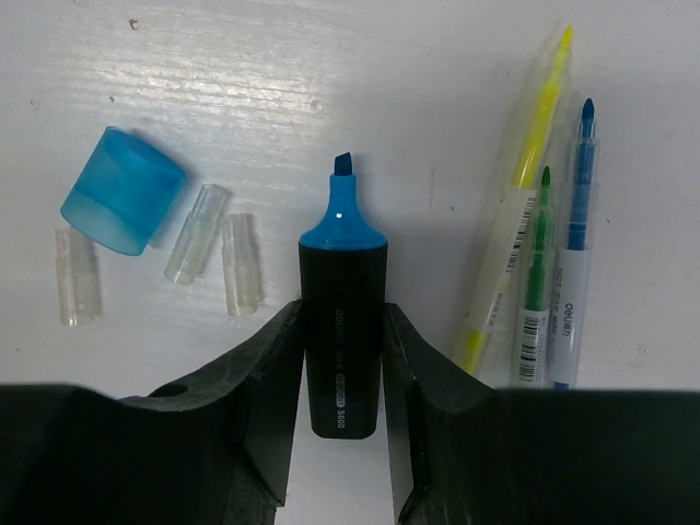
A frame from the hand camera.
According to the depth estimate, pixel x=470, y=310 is 14.7 centimeters from the camera.
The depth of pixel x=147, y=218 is 13.3 centimeters.
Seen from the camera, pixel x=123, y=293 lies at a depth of 15.0 centimeters.
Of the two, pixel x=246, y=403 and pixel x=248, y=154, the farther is pixel x=248, y=154.
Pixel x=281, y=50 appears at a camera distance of 12.5 centimeters.
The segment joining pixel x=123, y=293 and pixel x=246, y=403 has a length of 10.6 centimeters.
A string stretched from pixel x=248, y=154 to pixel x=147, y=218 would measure 3.7 centimeters.
